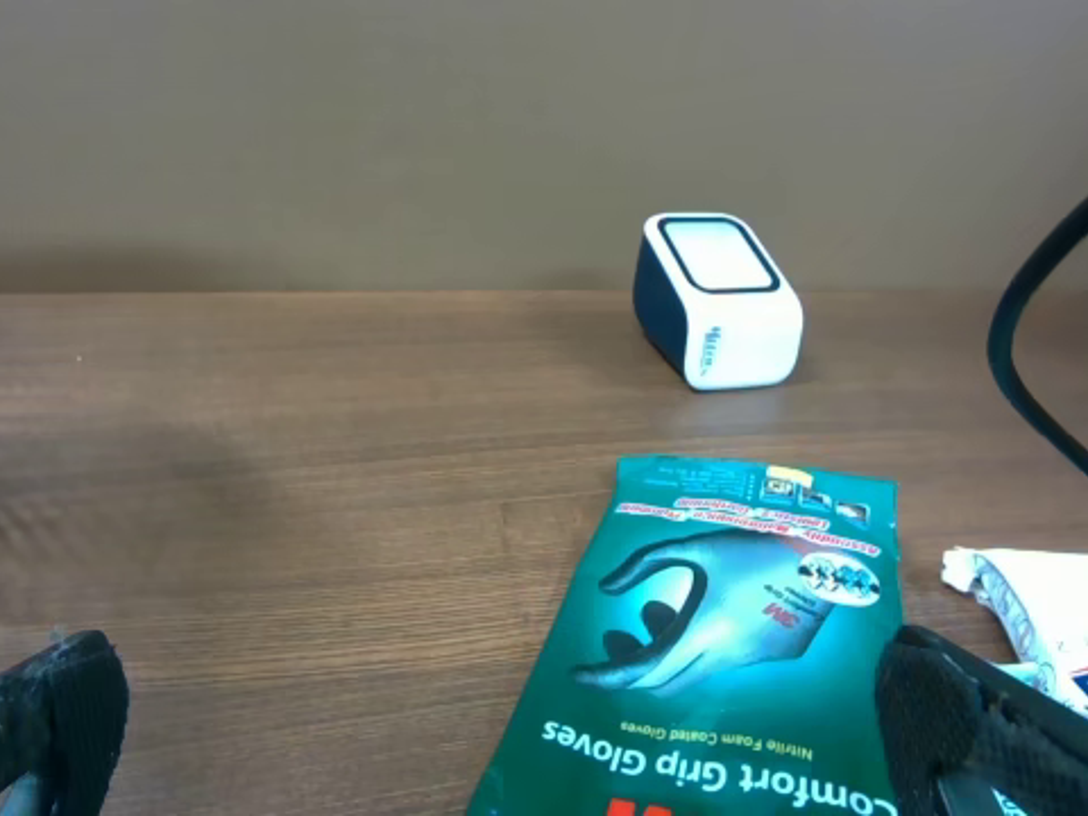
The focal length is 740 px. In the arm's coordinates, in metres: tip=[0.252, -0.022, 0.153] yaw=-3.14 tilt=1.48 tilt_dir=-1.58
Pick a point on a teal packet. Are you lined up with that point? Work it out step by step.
Teal packet: pixel (697, 710)
Where the gripper would land if lowered straight down: below the image
Gap right in the image ≈ 0.080 m
Gap up in the image ≈ 0.105 m
Image right, in the arm's axes = (cos(yaw), sin(yaw)) = (cos(-3.14), sin(-3.14)) = (-1.000, -0.002)
Image up, in the arm's axes = (-sin(yaw), cos(yaw)) = (0.002, -1.000)
Move = gap right * image right + gap up * image up = 0.080 * (-1.000, -0.002) + 0.105 * (0.002, -1.000) = (-0.080, -0.105) m
New position = tip + move = (0.252, -0.022) + (-0.080, -0.105) = (0.172, -0.127) m
Length of the move = sqrt((-0.080)^2 + (-0.105)^2) = 0.132 m
Lined up (within 0.02 m)? 0.132 >= 0.02, so no
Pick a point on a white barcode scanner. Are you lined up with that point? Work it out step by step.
White barcode scanner: pixel (717, 304)
Where the gripper would land if lowered straight down: below the image
Gap right in the image ≈ 0.146 m
Gap up in the image ≈ 0.387 m
Image right, in the arm's axes = (cos(yaw), sin(yaw)) = (cos(-3.14), sin(-3.14)) = (-1.000, -0.002)
Image up, in the arm's axes = (-sin(yaw), cos(yaw)) = (0.002, -1.000)
Move = gap right * image right + gap up * image up = 0.146 * (-1.000, -0.002) + 0.387 * (0.002, -1.000) = (-0.145, -0.387) m
New position = tip + move = (0.252, -0.022) + (-0.145, -0.387) = (0.107, -0.409) m
Length of the move = sqrt((-0.145)^2 + (-0.387)^2) = 0.413 m
Lined up (within 0.02 m)? 0.413 >= 0.02, so no
